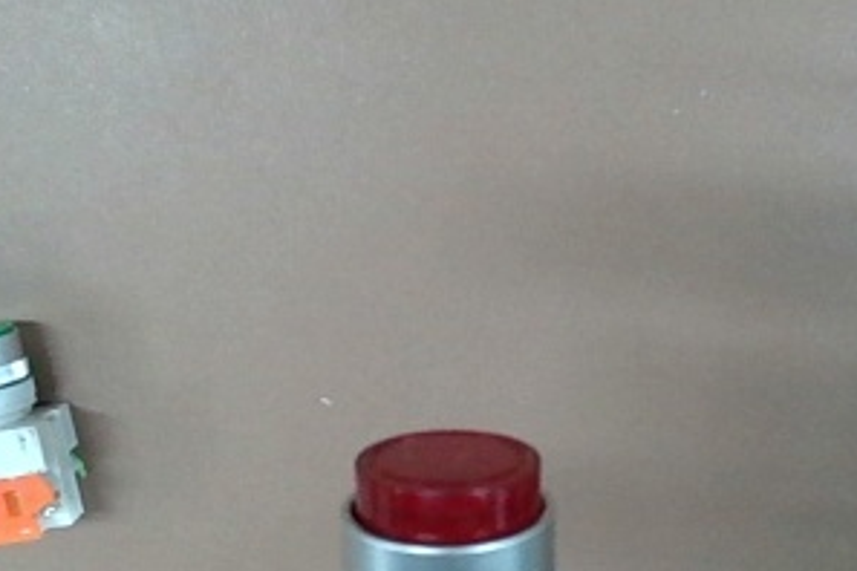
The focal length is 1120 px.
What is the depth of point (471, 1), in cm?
32.7
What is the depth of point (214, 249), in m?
0.339
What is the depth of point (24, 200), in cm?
33.3
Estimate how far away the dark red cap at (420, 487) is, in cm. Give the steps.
Actual size ≈ 2.2 cm
Edge pixels: (356, 487), (538, 487)
Size in the image = 538 − 356 = 182 px
Distance from the camera = focal length × actual size / size in the image = 1120 × 2.2 / 182 = 13.5 cm
